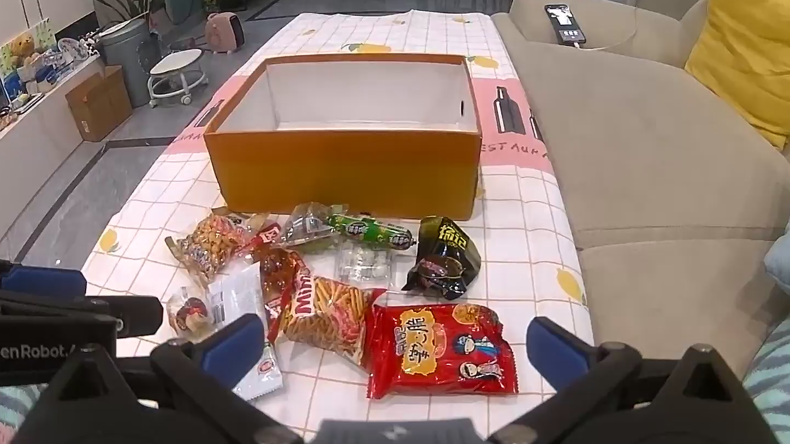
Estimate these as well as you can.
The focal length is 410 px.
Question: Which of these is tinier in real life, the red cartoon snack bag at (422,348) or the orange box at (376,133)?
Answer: The red cartoon snack bag.

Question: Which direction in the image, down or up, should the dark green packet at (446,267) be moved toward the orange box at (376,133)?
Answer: Up.

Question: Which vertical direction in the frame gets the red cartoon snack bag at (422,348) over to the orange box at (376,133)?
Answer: Up.

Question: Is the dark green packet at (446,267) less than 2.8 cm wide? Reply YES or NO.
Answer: NO.

